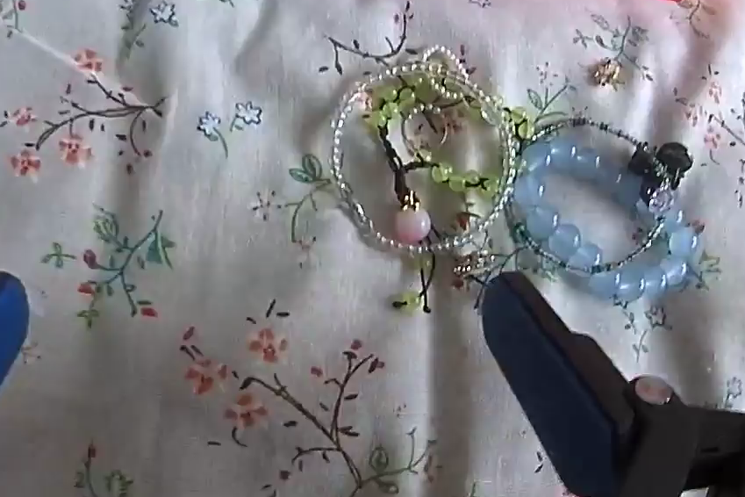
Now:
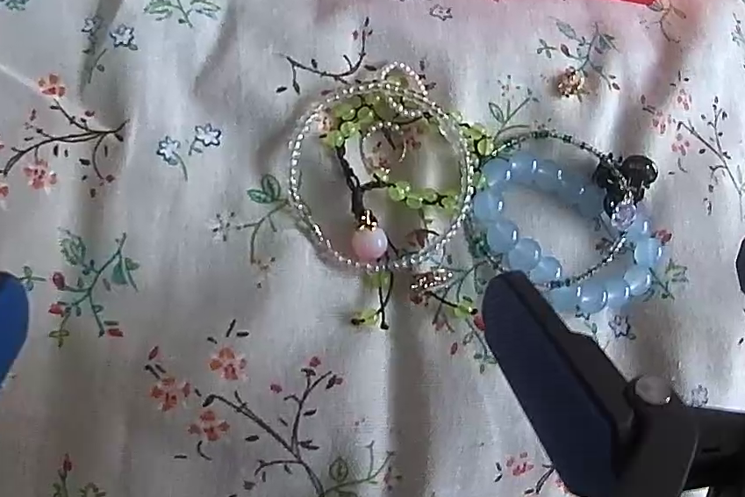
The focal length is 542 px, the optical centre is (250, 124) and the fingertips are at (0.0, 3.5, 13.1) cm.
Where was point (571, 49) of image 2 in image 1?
[606, 40]
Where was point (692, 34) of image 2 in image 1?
[721, 30]
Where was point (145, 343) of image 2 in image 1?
[180, 324]
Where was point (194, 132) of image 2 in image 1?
[235, 109]
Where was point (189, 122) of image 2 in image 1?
[229, 99]
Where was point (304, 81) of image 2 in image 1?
[347, 61]
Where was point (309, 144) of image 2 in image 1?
[352, 124]
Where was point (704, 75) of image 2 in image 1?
[733, 69]
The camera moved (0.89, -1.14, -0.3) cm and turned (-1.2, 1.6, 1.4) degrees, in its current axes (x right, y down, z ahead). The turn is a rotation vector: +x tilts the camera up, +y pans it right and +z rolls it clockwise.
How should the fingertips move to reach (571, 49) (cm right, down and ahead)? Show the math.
In image 1: (606, 40)
Lens distortion: too large to triangulate
Depth by eye ≈ 19.4 cm
Right of the camera ≈ 13.3 cm
Down from the camera ≈ -3.1 cm
Offset = (right, down, depth) − fingertips = (13.3, -3.1, 19.4) − (0.0, 3.5, 13.1) = (13.3, -6.6, 6.3) cm
If I closed now, would that point be between the fingertips? no
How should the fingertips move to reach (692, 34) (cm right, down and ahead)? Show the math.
In image 1: (721, 30)
Lens distortion: too large to triangulate
Depth by eye ≈ 19.1 cm
Right of the camera ≈ 21.1 cm
Down from the camera ≈ -4.3 cm
Offset = (right, down, depth) − fingertips = (21.1, -4.3, 19.1) − (0.0, 3.5, 13.1) = (21.1, -7.8, 6.0) cm
If I closed now, would that point be between the fingertips? no
